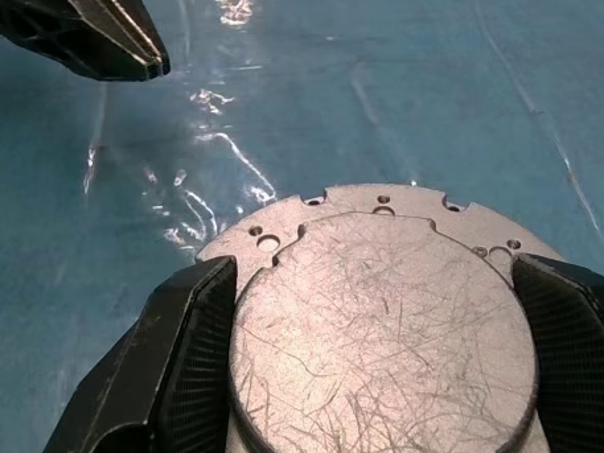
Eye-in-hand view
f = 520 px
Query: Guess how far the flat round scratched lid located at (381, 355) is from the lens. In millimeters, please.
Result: 84 millimeters
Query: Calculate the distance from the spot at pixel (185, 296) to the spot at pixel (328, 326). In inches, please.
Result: 1.0 inches
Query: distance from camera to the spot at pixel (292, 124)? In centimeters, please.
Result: 20.5 centimeters
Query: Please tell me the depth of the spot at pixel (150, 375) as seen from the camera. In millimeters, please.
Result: 65 millimeters
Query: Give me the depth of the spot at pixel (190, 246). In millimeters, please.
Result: 168 millimeters
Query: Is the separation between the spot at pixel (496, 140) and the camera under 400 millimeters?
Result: yes
